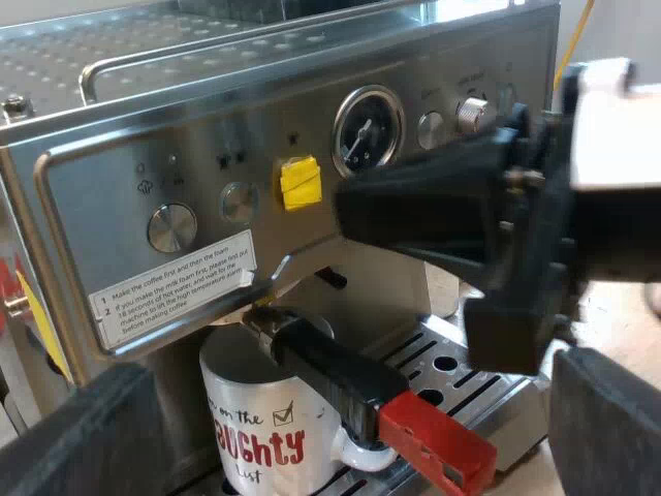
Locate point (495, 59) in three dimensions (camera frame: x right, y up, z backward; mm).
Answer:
(82, 107, -330)

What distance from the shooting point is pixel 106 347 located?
0.235m

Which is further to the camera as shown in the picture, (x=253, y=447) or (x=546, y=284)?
(x=253, y=447)

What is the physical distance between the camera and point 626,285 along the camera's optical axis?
0.678 meters

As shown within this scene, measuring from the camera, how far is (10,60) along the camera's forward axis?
0.953 ft

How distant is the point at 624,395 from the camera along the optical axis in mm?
94

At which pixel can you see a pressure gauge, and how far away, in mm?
[368, 130], 291 mm

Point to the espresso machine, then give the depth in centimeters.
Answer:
(123, 166), 21.6 centimeters

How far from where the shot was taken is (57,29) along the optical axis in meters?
0.369

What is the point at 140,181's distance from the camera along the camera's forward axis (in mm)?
222

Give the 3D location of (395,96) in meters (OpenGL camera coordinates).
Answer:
(0.026, 0.077, -0.289)

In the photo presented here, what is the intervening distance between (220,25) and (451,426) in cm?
23.8

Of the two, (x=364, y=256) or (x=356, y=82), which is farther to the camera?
(x=364, y=256)

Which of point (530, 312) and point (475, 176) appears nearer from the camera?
point (530, 312)

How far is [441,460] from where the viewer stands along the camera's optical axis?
23.3cm

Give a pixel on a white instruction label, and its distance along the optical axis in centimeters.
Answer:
(170, 289), 24.5 centimeters

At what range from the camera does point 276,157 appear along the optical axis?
258mm

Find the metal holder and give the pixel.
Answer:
[310, 357]

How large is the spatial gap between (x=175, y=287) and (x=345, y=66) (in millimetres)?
117

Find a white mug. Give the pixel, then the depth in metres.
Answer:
(258, 424), 0.357 metres

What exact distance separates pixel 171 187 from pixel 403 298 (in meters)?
0.324

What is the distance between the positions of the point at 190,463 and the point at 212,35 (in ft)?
0.886
